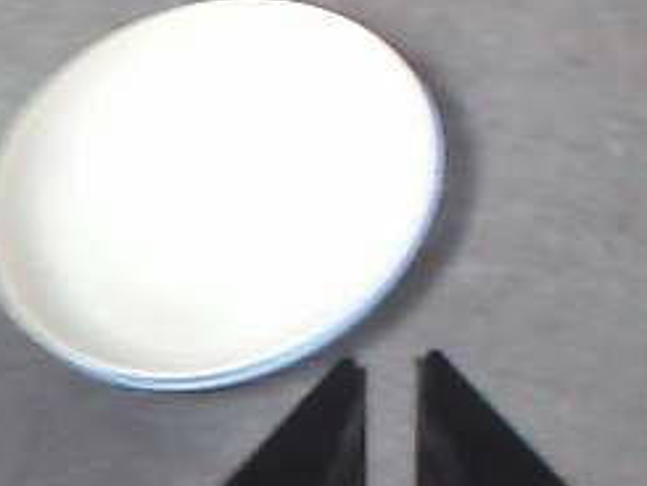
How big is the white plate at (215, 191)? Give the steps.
True size ≈ 20.2 cm
Opposite edges: (53, 350), (371, 32)
Apparent size = √((371 - 53)² + (350 - 32)²) = 450 px
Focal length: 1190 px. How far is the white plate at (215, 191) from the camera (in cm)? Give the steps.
Distance = focal length × true size / apparent size = 1190 × 20.2 / 450 = 53.4 cm
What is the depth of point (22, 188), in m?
0.568
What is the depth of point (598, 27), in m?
0.570
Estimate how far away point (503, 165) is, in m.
0.534
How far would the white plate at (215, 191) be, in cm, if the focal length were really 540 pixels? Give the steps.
Distance = focal length × true size / apparent size = 540 × 20.2 / 450 = 24.2 cm
